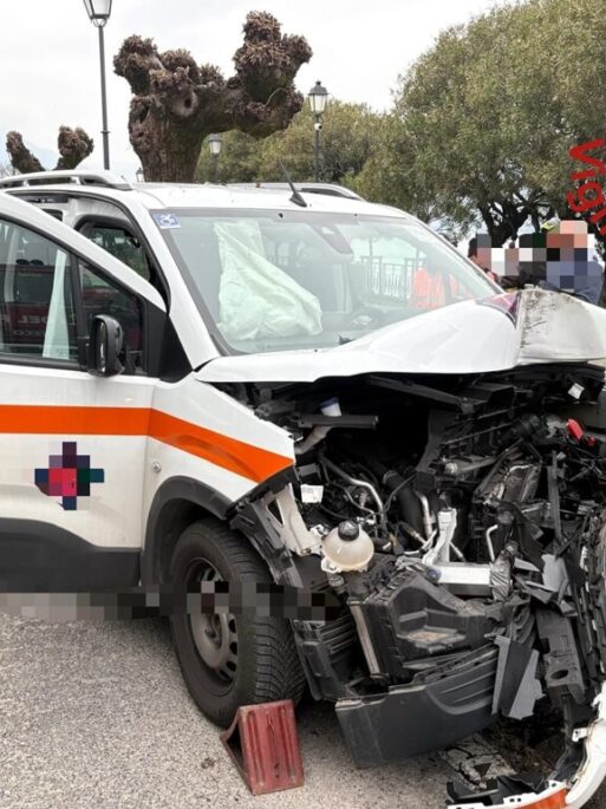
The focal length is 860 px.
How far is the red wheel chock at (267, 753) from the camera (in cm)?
296.7
